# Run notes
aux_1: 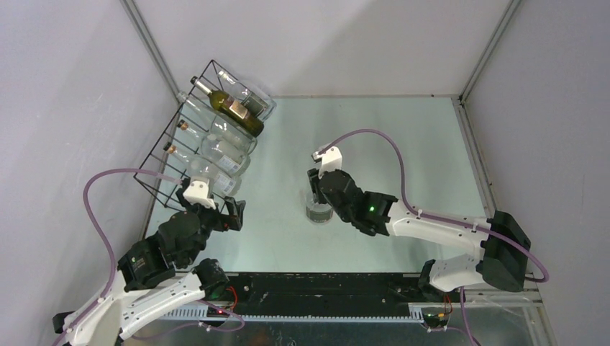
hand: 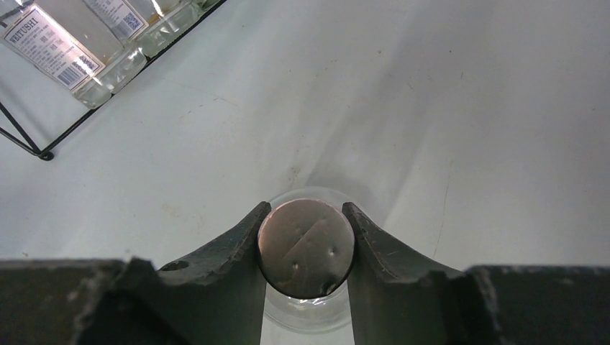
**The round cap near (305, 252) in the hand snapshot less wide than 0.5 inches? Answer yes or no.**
No.

